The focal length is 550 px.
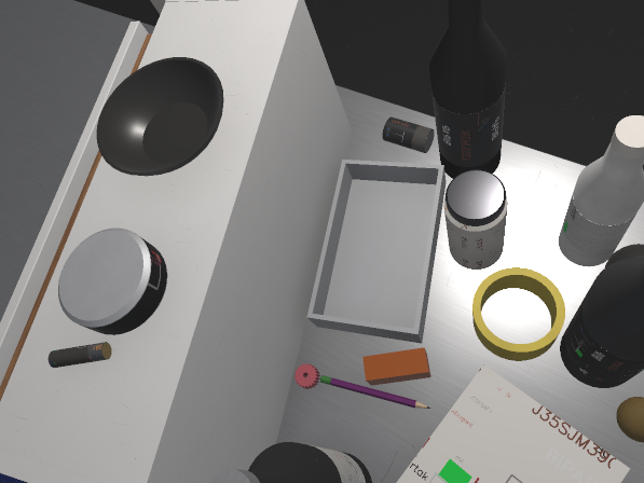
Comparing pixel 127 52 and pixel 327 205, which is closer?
pixel 127 52

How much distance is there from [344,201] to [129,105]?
30.3cm

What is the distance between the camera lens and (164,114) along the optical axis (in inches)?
21.07

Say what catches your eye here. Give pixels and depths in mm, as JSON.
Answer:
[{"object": "gear", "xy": [304, 373], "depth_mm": 658}, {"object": "bowl", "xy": [161, 116], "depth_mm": 535}, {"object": "block", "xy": [396, 367], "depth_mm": 611}, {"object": "tray", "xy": [380, 249], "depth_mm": 704}]

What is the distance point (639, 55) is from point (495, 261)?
1.368 m

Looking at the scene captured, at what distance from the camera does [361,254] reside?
0.708 metres

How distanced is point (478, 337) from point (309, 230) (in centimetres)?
23.2

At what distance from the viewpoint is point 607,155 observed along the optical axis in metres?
0.472

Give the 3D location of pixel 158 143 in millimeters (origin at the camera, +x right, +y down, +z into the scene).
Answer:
(-155, -93, 523)

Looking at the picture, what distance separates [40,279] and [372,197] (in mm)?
407

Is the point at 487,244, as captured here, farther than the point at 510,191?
No

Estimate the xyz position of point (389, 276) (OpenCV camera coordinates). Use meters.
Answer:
(0.084, 0.043, 0.687)

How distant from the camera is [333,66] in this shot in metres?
1.934

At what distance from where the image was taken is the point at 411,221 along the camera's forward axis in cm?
70.8

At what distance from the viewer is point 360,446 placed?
2.041 feet

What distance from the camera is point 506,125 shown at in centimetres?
167.6

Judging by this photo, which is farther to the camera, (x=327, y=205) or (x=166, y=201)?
(x=327, y=205)

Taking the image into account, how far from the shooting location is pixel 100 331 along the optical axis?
1.459 ft
